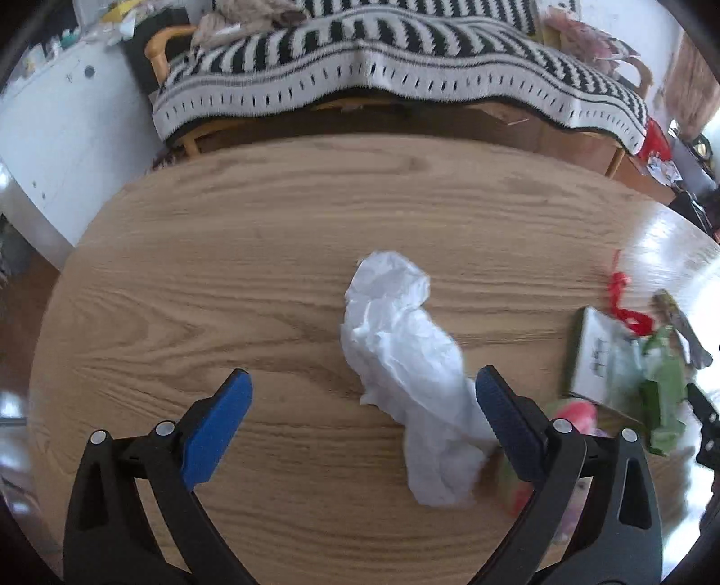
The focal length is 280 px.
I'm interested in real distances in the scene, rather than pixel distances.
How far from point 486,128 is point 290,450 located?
1.399 meters

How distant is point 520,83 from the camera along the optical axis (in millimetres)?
483

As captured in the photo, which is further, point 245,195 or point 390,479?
point 245,195

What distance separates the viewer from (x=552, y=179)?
198mm

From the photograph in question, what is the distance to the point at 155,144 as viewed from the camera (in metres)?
0.954

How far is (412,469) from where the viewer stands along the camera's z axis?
0.333 ft

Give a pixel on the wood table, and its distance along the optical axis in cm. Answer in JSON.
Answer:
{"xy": [225, 252], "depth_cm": 17.8}

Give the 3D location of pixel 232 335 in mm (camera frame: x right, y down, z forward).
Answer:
(-76, 25, 150)

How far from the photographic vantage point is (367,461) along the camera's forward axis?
4.57 inches

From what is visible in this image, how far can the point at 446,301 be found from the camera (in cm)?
15.2

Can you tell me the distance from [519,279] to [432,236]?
0.206 ft

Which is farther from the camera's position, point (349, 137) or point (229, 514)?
point (349, 137)

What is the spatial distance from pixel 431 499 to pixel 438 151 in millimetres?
249

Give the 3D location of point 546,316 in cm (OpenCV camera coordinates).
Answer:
(11.3, 1.4, 14.2)

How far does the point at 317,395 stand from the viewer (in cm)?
13.3

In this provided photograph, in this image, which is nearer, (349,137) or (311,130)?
(349,137)

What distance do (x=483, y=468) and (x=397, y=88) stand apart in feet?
2.405

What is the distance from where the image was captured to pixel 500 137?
1.020 meters
